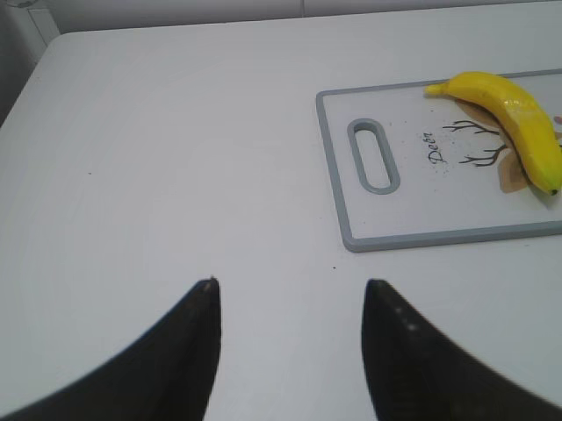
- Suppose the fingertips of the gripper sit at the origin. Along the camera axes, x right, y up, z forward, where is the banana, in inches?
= (9.5, 4.1, 12.4)
